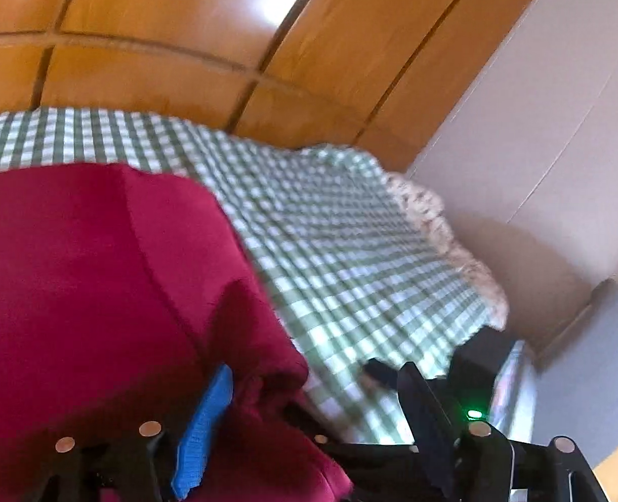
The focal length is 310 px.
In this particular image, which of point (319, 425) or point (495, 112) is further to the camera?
point (495, 112)

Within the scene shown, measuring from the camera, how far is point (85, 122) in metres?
0.323

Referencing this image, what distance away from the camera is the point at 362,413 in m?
0.220

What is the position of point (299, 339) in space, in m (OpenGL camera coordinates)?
(-0.008, -0.071, -0.245)

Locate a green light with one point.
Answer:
[473, 414]

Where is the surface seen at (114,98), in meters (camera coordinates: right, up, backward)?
(-0.305, 0.252, -0.381)

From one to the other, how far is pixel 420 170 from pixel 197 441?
3.843ft

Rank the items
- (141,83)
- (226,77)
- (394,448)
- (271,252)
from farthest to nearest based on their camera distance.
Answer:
(226,77)
(141,83)
(271,252)
(394,448)

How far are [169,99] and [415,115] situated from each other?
2.437 ft

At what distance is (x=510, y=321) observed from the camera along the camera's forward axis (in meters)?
0.906

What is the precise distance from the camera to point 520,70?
776 millimetres

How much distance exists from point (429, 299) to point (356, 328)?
0.656 feet

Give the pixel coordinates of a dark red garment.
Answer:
[78,296]

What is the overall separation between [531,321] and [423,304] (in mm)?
747

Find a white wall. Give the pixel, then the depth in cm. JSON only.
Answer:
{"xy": [544, 119], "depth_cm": 75.8}

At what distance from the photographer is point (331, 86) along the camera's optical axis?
2.097ft

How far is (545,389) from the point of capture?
654 mm

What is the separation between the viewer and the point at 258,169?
0.471 meters

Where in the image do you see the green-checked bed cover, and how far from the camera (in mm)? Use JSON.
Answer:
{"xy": [341, 256], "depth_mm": 410}

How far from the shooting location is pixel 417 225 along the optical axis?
2.483 ft

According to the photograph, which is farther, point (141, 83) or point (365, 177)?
point (365, 177)
